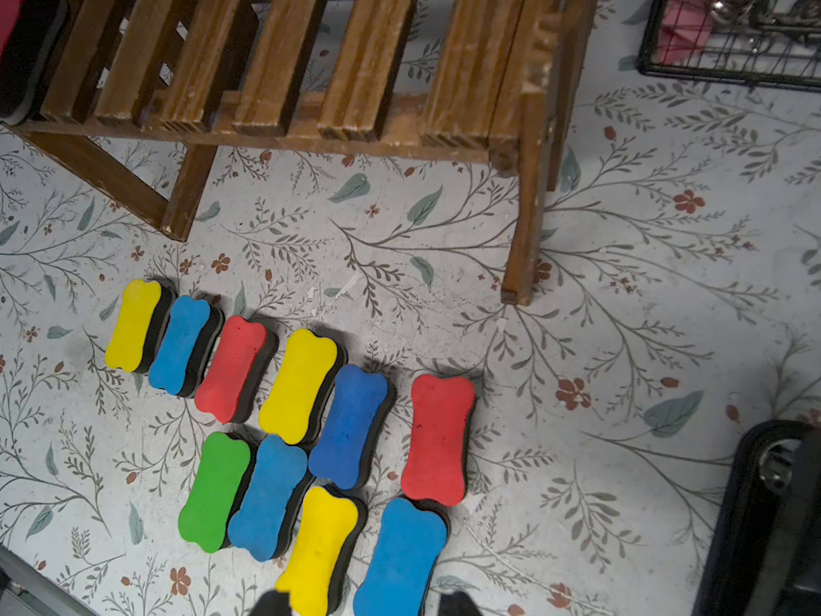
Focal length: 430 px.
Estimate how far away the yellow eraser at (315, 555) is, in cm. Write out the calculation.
Real span: about 3.5 cm
Endpoints: (293, 548), (346, 565)
Apparent span = sqrt((346 - 293)^2 + (565 - 548)^2) = 56 px
Depth = focal length * real span / apparent span = 430 * 3.5 / 56 = 26.9 cm
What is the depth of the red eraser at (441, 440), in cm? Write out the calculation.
Real span: about 3.3 cm
Endpoints: (410, 437), (465, 443)
Apparent span = sqrt((465 - 410)^2 + (443 - 437)^2) = 55 px
Depth = focal length * real span / apparent span = 430 * 3.3 / 55 = 25.8 cm
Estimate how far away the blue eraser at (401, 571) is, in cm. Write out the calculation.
Real span: about 3.5 cm
Endpoints: (371, 561), (428, 581)
Apparent span = sqrt((428 - 371)^2 + (581 - 561)^2) = 60 px
Depth = focal length * real span / apparent span = 430 * 3.5 / 60 = 25.1 cm
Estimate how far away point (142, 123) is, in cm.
20.5
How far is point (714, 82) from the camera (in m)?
0.268
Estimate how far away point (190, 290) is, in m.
0.366
